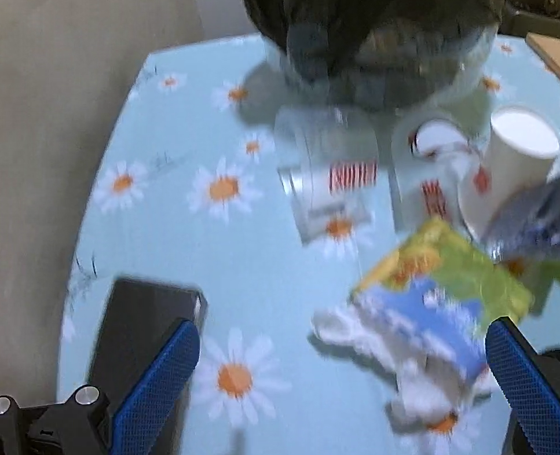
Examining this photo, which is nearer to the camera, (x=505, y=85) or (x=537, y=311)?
(x=537, y=311)

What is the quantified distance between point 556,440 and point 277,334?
0.614 ft

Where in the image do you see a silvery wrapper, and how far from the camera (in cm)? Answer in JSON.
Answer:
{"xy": [539, 215], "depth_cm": 19.3}

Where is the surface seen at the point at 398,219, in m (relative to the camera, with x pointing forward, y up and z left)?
(0.263, 0.006, -0.090)

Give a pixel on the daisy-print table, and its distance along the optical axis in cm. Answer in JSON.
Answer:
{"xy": [226, 424], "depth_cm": 19.7}

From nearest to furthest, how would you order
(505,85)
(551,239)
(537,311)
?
(551,239), (537,311), (505,85)

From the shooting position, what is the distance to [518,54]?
0.40 metres

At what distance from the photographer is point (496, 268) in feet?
0.60

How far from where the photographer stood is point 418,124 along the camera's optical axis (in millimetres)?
237

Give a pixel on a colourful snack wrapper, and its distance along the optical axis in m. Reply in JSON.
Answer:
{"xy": [435, 296], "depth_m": 0.177}

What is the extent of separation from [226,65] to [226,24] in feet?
3.44

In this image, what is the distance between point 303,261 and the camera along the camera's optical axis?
0.832ft

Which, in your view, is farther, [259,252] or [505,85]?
[505,85]

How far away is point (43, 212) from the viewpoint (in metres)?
0.28

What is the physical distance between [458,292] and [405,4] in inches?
7.27

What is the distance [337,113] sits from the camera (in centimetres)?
23.5

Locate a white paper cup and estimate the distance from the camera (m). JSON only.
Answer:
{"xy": [510, 169], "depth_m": 0.192}

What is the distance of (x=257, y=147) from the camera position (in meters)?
0.32

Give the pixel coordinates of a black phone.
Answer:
(139,342)

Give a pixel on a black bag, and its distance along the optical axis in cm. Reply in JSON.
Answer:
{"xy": [377, 7], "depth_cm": 19.8}

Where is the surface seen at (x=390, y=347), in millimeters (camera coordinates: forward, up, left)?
(181, -66, -59)

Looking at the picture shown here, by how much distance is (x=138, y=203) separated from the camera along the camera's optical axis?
0.988ft

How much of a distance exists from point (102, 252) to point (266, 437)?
195mm
